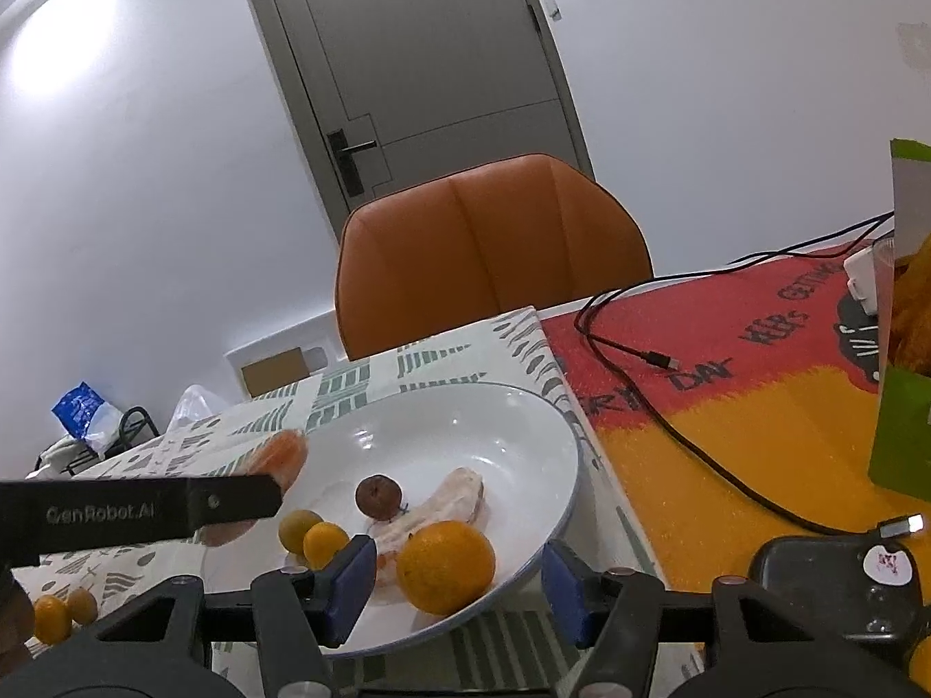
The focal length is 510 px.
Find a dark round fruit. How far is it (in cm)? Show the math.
Pixel: (378, 497)
Endpoints: (355, 497), (401, 497)
Size in the image = 401 − 355 = 46 px
Actual size ≈ 2.5 cm
Distance from the camera = focal length × actual size / size in the image = 510 × 2.5 / 46 = 27.7 cm
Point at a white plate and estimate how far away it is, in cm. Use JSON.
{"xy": [500, 432], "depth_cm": 29.4}
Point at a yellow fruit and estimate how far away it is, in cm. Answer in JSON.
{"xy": [447, 565], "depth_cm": 19.6}
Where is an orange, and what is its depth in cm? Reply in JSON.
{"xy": [50, 611], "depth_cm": 26.5}
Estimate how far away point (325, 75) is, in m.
1.345
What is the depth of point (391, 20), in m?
1.271
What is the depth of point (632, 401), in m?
0.332
